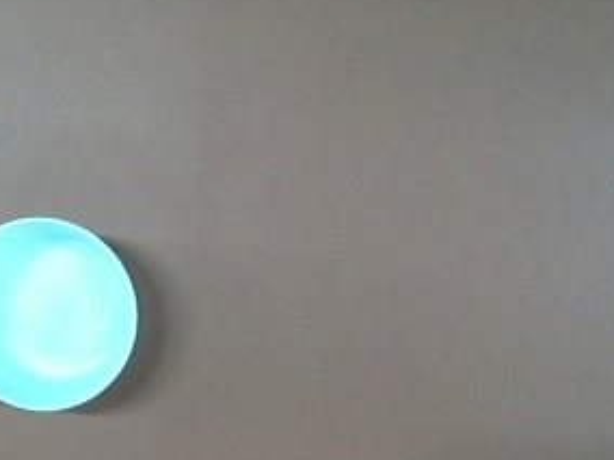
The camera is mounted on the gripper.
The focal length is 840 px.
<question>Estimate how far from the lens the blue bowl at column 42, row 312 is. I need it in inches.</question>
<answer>21 in</answer>
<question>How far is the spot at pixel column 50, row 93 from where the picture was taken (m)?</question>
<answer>0.55 m</answer>
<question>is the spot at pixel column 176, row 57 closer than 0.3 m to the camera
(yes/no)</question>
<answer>no</answer>
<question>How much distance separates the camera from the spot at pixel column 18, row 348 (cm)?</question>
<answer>54 cm</answer>
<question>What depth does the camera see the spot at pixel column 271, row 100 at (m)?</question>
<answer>0.55 m</answer>
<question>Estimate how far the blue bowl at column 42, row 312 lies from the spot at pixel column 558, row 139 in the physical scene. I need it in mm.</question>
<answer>349 mm</answer>
